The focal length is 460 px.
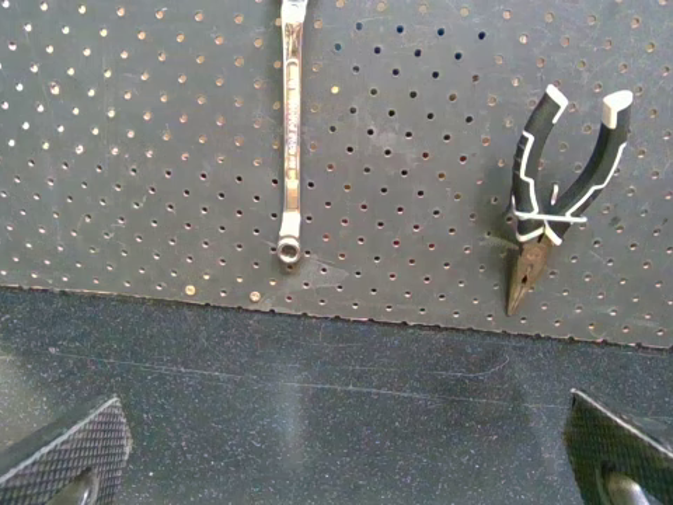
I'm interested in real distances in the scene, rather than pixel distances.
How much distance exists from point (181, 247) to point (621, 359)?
342 millimetres

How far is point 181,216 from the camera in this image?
340 millimetres

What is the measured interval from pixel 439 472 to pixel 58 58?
0.36 meters

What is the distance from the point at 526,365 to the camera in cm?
32.6

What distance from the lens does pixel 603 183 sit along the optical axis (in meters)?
0.27

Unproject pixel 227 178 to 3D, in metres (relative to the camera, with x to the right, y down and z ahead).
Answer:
(-0.078, -0.053, 0.327)

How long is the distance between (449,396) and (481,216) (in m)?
0.13

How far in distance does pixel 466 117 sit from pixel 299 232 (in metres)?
0.14

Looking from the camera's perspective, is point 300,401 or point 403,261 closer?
point 300,401

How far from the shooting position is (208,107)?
12.25 inches

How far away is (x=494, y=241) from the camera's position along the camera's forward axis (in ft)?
1.08

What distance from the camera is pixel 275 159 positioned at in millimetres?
320

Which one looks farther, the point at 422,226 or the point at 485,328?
the point at 485,328

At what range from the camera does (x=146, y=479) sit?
23.8 cm

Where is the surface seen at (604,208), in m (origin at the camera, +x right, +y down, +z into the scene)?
(0.188, -0.031, 0.316)

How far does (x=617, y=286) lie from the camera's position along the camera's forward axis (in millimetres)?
336

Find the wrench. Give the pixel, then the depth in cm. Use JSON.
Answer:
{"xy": [293, 126], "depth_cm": 30.4}
